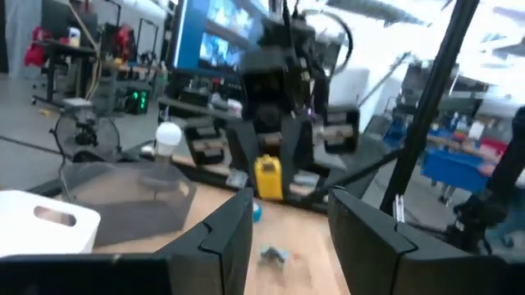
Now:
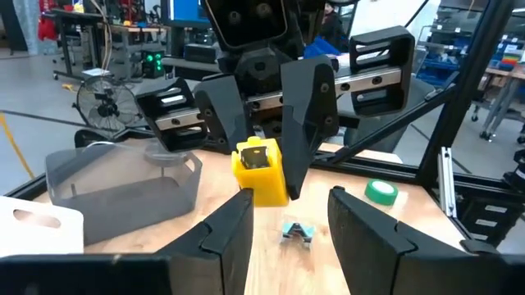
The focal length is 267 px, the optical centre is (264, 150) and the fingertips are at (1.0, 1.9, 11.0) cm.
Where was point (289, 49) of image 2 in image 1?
[287, 108]
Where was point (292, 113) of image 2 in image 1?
[286, 148]
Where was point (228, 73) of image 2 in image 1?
[247, 118]
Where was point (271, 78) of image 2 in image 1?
[275, 125]
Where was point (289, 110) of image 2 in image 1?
[285, 146]
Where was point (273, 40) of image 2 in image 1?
[278, 102]
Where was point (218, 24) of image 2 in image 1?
[246, 90]
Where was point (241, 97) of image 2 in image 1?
[256, 135]
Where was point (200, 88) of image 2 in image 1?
[231, 125]
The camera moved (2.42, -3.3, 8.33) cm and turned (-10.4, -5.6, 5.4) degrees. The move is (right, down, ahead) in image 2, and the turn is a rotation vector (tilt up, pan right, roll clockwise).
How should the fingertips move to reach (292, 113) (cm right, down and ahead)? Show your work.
Same point in image 1: (286, 148)
Lens distortion: small
Without the rotation = (286, 148) rotated by (10.4, 5.6, -5.4) degrees = (311, 95)
Disparity in x = 311 − 292 = 19 px
Pixels from centre = 311 − 264 = 47 px
Depth = (focal length × move right − pixels from centre × move ahead) ÷ disparity = (267 × 2.42 − 47 × 8.33) ÷ 19 = (646.14 − 391.51) ÷ 19 = 254.63 ÷ 19 = 13.4 cm
Right of the camera = (x − centre x) × depth ÷ focal length = (292 − 264) × 13.4 ÷ 267 = 1.4 cm
Down from the camera = (y − centre y) × depth ÷ focal length = (113 − 150) × 13.4 ÷ 267 = -1.9 cm
Offset = (right, down, depth) − fingertips = (1.4, -1.9, 13.4) − (1.0, 1.9, 11.0) = (0.4, -3.8, 2.4) cm
If I closed now, would that point be between the fingertips? no
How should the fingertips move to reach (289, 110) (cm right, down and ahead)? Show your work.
Same point in image 1: (285, 146)
Lens distortion: small
Without the rotation = (285, 146) rotated by (10.4, 5.6, -5.4) degrees = (309, 93)
Disparity in x = 309 − 289 = 20 px
Pixels from centre = 309 − 264 = 45 px
Depth = (focal length × move right − pixels from centre × move ahead) ÷ disparity = (267 × 2.42 − 45 × 8.33) ÷ 20 = (646.14 − 374.85) ÷ 20 = 271.29 ÷ 20 = 13.6 cm
Right of the camera = (x − centre x) × depth ÷ focal length = (289 − 264) × 13.6 ÷ 267 = 1.3 cm
Down from the camera = (y − centre y) × depth ÷ focal length = (110 − 150) × 13.6 ÷ 267 = -2.0 cm
Offset = (right, down, depth) − fingertips = (1.3, -2.0, 13.6) − (1.0, 1.9, 11.0) = (0.3, -3.9, 2.6) cm
If I closed now, would that point be between the fingertips? no
